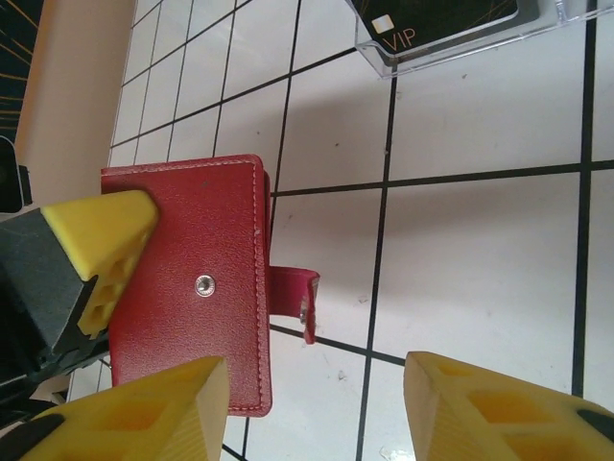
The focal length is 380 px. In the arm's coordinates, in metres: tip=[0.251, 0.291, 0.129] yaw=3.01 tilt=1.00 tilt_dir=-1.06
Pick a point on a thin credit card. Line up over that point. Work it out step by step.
Thin credit card: pixel (401, 24)
Spot straight below the gripper: (489, 356)
Gap right in the image ≈ -0.010 m
Gap up in the image ≈ 0.176 m
Image right, in the arm's axes = (cos(yaw), sin(yaw)) = (cos(3.01), sin(3.01)) = (-0.991, 0.131)
Image up, in the arm's axes = (-sin(yaw), cos(yaw)) = (-0.131, -0.991)
Move = gap right · image right + gap up · image up = -0.010 · (-0.991, 0.131) + 0.176 · (-0.131, -0.991) = (-0.013, -0.176) m
Target = tip + move = (0.251, 0.291) + (-0.013, -0.176) = (0.238, 0.115) m
Distance to move = √((-0.013)² + (-0.176)²) = 0.176 m
Lined up before the move (within 0.02 m)? 0.176 ≥ 0.02, so no
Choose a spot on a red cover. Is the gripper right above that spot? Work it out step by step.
Red cover: pixel (212, 201)
Spot straight below the gripper: (489, 356)
Gap right in the image ≈ -0.057 m
Gap up in the image ≈ 0.062 m
Image right, in the arm's axes = (cos(yaw), sin(yaw)) = (cos(3.01), sin(3.01)) = (-0.991, 0.131)
Image up, in the arm's axes = (-sin(yaw), cos(yaw)) = (-0.131, -0.991)
Move = gap right · image right + gap up · image up = -0.057 · (-0.991, 0.131) + 0.062 · (-0.131, -0.991) = (0.048, -0.069) m
Target = tip + move = (0.251, 0.291) + (0.048, -0.069) = (0.299, 0.222) m
Distance to move = √(0.048² + (-0.069)²) = 0.084 m
Lined up (within 0.02 m)? 0.084 ≥ 0.02, so no
